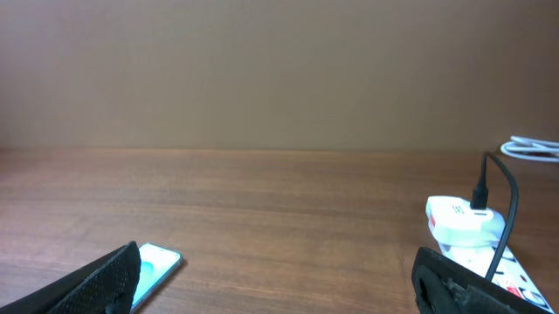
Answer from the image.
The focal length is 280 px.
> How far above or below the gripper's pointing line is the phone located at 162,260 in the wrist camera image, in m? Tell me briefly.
Around 0.189 m down, I think.
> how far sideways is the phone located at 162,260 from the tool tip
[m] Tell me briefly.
Approximately 0.142 m to the left.
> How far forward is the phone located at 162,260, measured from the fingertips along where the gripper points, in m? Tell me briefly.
About 0.188 m.
